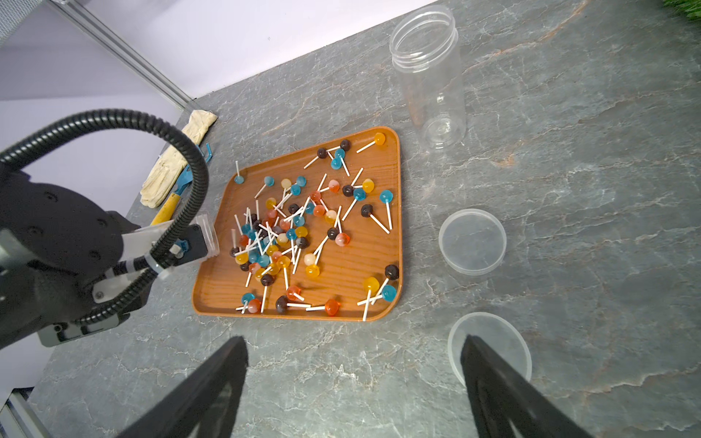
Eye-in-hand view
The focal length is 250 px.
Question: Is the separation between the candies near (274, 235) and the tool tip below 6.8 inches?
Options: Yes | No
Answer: No

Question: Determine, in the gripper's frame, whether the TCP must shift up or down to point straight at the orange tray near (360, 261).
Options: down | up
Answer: down

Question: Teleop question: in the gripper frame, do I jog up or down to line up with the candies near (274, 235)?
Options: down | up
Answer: down

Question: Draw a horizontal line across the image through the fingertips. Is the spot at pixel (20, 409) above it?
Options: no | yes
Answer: no

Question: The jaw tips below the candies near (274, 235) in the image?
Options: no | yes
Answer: yes

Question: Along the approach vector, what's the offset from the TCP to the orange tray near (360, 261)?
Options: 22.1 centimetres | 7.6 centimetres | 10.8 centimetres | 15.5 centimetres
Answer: 15.5 centimetres

